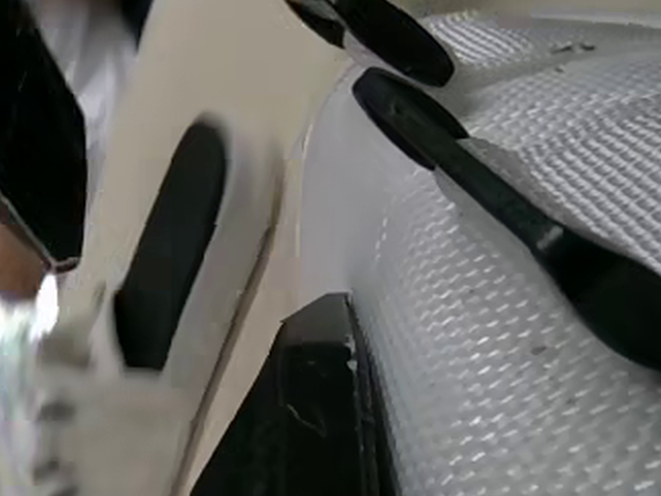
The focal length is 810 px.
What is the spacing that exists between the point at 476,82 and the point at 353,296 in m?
0.031

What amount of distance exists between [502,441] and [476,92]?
4.8 centimetres

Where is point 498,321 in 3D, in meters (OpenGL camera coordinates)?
(0.014, -0.006, -0.068)

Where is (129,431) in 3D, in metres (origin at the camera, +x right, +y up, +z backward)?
(-0.083, -0.076, -0.326)

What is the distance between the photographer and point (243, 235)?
32.1 centimetres

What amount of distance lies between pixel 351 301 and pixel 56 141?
0.209 ft

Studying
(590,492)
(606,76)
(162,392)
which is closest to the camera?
(590,492)

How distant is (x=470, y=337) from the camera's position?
68mm

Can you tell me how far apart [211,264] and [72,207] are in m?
0.195

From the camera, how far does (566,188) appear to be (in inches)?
2.94

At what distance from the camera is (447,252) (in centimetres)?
7.8

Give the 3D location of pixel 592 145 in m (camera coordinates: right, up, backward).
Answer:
(0.026, 0.010, -0.080)

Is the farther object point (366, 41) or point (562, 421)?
point (366, 41)

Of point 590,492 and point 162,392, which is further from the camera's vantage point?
point 162,392

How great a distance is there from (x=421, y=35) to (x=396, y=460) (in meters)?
0.059

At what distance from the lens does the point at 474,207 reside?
7.8 centimetres

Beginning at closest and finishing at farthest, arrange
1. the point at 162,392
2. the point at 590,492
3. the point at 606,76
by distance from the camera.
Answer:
the point at 590,492
the point at 606,76
the point at 162,392

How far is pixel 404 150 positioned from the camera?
9.5cm

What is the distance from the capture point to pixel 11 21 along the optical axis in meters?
0.130

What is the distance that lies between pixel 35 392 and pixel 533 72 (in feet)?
0.917

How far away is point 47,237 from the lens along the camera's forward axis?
0.121m

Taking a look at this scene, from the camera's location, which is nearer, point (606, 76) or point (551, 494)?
point (551, 494)

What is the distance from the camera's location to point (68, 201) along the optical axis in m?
0.125
